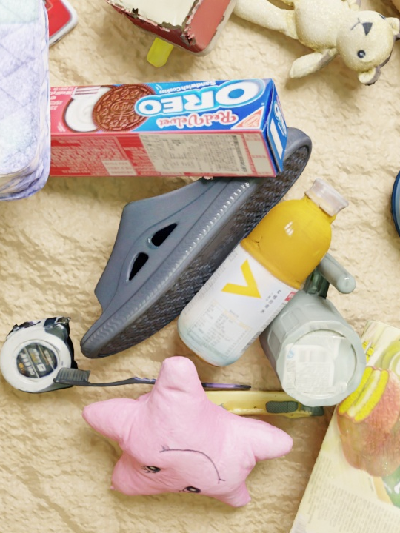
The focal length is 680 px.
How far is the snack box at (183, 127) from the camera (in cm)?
54.7
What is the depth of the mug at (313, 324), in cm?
62.0
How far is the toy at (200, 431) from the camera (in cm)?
63.9
